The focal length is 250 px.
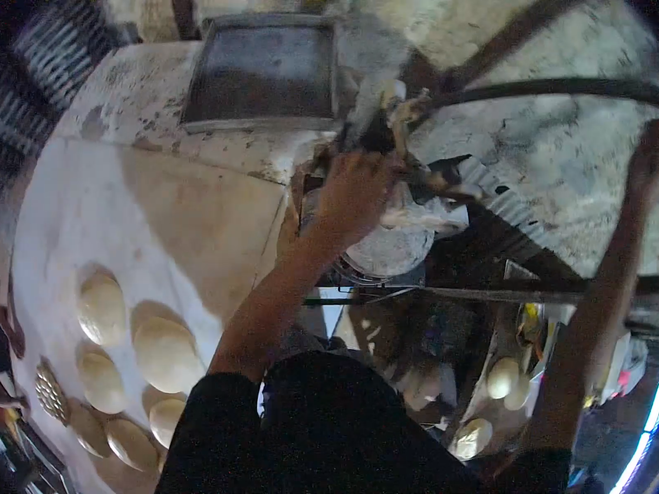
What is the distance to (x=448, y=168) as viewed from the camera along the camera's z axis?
1.255 m

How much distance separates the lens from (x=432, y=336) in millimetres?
1142

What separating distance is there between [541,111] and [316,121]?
939 millimetres

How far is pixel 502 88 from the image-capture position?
66.8 cm

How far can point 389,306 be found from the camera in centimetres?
135.6

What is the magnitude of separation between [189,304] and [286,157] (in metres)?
0.426

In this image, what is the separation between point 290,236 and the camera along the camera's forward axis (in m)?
0.596

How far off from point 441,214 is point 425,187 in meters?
0.093

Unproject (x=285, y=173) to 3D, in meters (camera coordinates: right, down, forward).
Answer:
(-0.111, -0.182, 0.608)

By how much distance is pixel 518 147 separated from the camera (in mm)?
879

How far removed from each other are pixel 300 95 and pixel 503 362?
3.836 feet

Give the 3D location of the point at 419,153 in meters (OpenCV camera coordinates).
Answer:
(0.495, -0.524, 1.284)

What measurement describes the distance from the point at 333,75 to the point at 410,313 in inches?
45.18

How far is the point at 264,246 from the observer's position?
22.90 inches

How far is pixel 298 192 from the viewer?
1.967 ft

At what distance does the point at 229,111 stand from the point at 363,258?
1.782 feet

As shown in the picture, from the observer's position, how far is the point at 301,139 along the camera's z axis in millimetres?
620

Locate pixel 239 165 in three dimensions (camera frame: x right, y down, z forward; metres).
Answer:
(-0.228, -0.210, 0.595)
